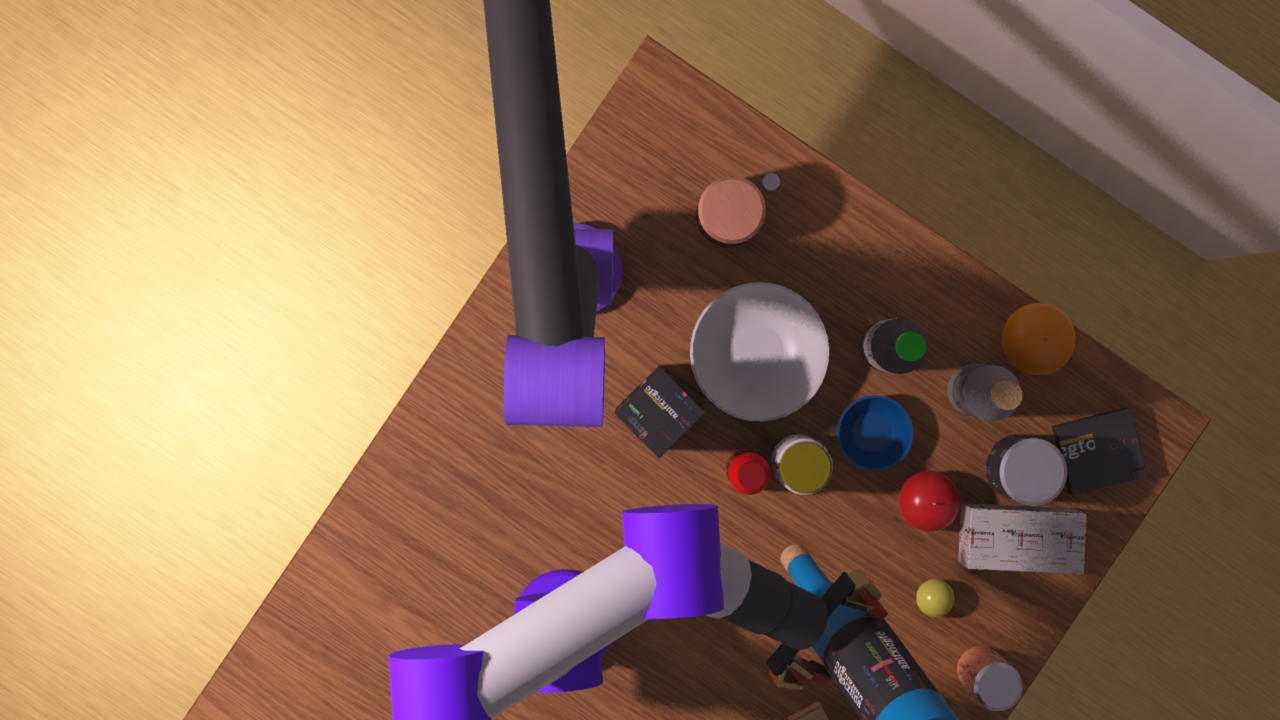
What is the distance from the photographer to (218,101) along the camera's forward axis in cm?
307.2

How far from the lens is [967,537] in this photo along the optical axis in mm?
2415

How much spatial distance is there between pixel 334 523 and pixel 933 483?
0.683 metres

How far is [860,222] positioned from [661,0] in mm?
731

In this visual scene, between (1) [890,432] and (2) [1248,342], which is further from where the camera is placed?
(2) [1248,342]

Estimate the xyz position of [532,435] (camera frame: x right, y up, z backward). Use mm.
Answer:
(-123, -86, -2473)

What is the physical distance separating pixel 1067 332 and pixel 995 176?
0.707 m

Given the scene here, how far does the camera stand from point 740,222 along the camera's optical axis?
7.745 ft

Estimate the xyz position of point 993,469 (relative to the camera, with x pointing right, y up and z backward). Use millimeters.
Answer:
(394, -122, -2409)

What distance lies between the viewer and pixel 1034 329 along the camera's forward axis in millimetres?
2399

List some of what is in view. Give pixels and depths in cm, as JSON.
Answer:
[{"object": "bowl", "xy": [759, 351], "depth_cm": 246.8}, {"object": "bottle", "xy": [984, 391], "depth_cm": 229.6}]

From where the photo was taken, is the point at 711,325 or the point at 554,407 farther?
the point at 711,325

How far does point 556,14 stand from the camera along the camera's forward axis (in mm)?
3071

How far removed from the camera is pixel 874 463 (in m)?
2.457

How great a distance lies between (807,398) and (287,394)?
3.137 ft

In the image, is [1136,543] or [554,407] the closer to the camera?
[554,407]

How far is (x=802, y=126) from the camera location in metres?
3.073

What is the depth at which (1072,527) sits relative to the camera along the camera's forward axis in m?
2.399
